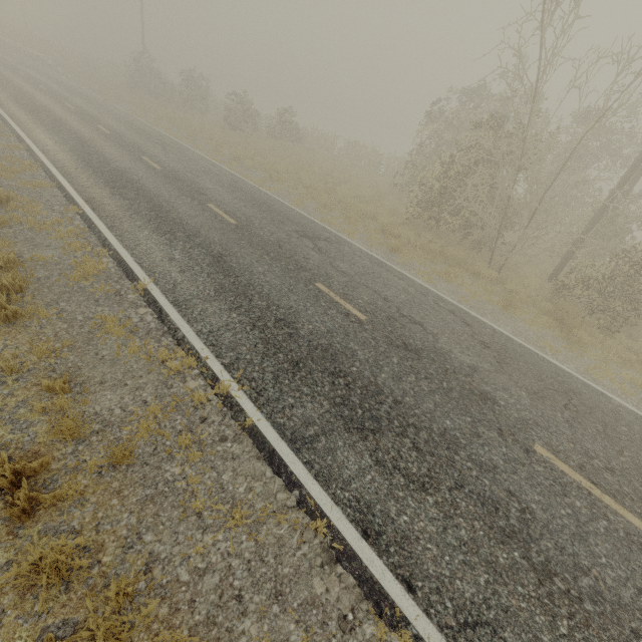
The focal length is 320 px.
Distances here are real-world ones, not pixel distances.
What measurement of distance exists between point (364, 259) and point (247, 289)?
15.3ft

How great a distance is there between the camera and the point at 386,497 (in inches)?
174

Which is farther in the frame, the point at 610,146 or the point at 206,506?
the point at 610,146

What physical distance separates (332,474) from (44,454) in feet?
12.3

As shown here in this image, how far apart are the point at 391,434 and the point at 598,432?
446 cm

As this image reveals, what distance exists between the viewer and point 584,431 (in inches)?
246

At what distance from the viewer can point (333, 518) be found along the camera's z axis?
411 centimetres

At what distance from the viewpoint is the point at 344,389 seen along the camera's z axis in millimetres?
5809

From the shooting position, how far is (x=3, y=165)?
10742mm

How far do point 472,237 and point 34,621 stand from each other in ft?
60.2

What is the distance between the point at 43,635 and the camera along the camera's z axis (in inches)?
115

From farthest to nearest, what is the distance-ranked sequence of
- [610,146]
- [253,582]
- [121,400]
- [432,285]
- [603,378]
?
[610,146] > [432,285] > [603,378] > [121,400] > [253,582]

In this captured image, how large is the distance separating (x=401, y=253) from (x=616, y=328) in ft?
23.7

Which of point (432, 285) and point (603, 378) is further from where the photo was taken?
point (432, 285)

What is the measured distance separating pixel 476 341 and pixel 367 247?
227 inches

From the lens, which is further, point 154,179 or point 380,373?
point 154,179

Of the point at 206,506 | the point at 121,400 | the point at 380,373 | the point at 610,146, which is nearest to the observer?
the point at 206,506

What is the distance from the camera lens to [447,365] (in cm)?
698

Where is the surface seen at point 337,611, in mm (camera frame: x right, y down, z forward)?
(181, 3170, 3504)

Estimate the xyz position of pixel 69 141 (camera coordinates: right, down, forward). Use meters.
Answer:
(-11.00, -7.84, 14.05)

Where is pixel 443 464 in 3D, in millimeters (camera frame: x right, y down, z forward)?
(1907, 2233, 4980)

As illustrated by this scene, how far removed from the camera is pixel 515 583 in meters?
3.89

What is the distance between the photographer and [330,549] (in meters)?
3.93
